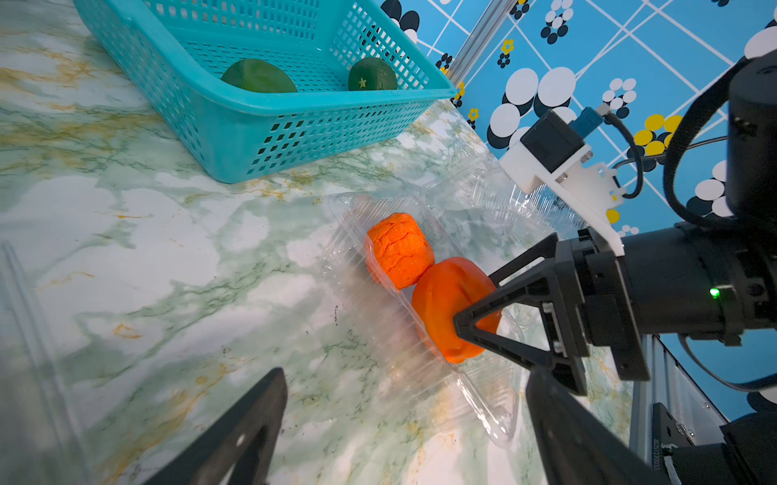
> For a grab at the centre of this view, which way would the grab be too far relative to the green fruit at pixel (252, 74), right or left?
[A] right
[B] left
A
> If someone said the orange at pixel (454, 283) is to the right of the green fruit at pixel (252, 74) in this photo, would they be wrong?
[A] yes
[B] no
B
